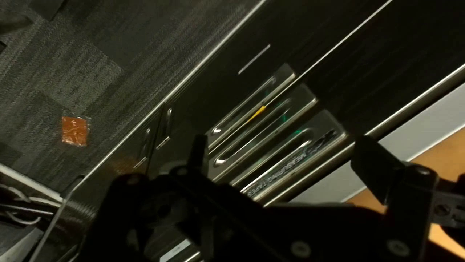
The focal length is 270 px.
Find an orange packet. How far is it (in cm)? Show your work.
Position in the image: (74, 131)
Edge pixels: (62, 130), (87, 132)
Size in the image = sqrt((87 - 62)**2 + (132 - 130)**2) = 25 px
Real size ~ 11.7 cm
Distance = focal length * real size / size in the image = 270 * 11.7 / 25 = 126.4 cm
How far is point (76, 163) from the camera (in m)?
1.365
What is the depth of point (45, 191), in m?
1.403
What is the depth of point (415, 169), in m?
0.116
